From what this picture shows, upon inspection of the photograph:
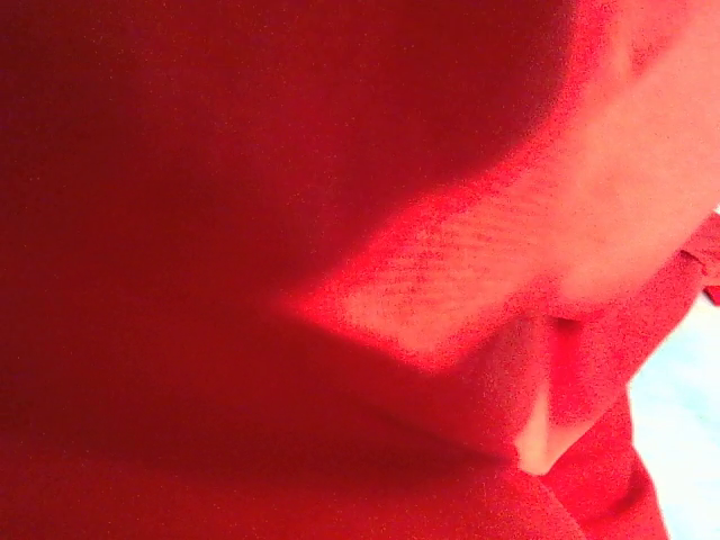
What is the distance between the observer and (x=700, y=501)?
206mm

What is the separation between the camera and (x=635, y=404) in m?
0.241

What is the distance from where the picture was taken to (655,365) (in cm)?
26.7

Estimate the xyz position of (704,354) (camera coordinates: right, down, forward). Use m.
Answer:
(0.223, 0.052, 0.283)

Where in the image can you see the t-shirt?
(339, 282)

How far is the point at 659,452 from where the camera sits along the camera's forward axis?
221 millimetres

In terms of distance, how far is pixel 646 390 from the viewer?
0.250m

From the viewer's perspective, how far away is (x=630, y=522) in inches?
7.34

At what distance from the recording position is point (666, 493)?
205 mm

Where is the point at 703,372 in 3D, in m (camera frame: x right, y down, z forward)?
(0.212, 0.061, 0.271)

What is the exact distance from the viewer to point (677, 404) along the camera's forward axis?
248mm
